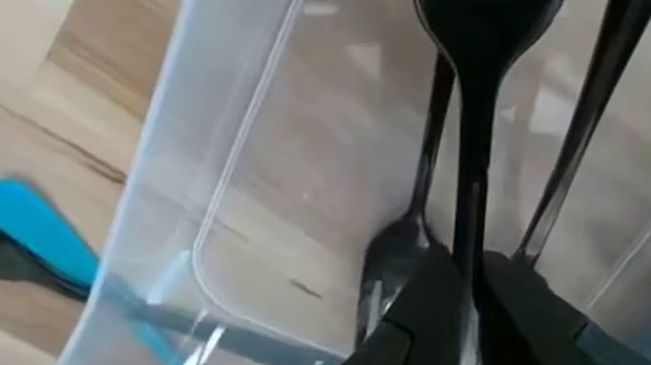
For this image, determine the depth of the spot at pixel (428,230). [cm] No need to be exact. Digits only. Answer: 17
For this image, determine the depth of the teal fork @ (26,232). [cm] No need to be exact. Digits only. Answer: 19
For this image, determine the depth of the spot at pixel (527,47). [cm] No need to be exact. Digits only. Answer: 9
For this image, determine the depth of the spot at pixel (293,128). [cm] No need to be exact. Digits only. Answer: 16
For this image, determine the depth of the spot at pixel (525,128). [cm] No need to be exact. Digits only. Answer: 15
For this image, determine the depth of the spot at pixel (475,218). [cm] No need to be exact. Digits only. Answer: 10
